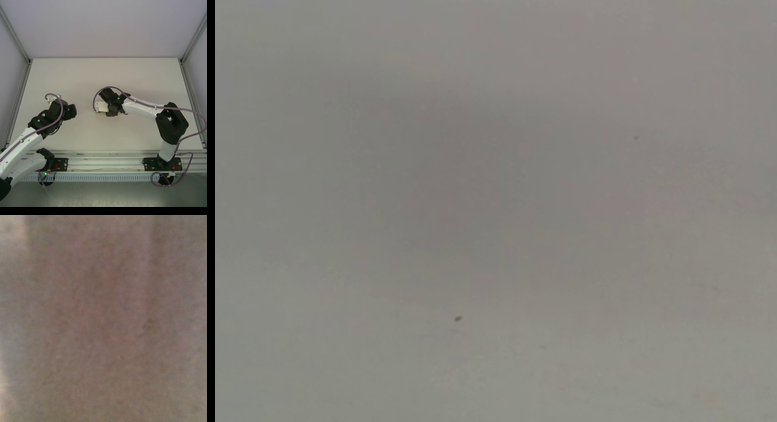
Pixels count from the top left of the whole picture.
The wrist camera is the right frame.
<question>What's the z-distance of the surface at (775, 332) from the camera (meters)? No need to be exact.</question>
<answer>0.25 m.</answer>
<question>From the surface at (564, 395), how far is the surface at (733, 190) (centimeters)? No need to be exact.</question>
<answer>10 cm.</answer>
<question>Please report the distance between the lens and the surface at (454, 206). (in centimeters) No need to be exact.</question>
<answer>25 cm.</answer>
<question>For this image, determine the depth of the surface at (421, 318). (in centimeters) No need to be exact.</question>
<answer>24 cm.</answer>
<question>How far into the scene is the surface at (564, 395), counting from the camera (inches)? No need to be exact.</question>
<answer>9 in.</answer>
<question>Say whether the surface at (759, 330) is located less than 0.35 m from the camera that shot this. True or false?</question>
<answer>True.</answer>
